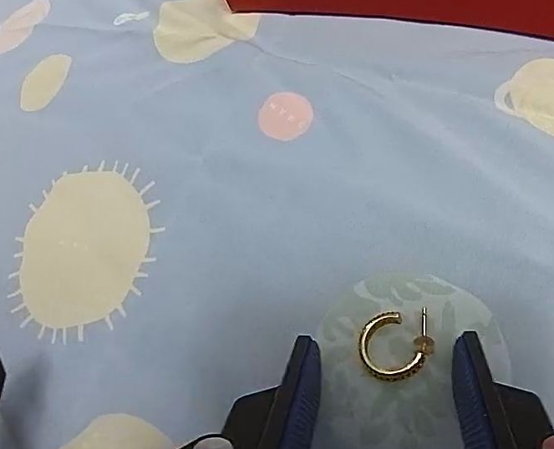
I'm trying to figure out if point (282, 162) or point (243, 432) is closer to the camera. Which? Point (243, 432)
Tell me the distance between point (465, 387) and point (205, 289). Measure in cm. Approx. 8.0 cm
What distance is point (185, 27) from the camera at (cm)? Approx. 21.1 cm
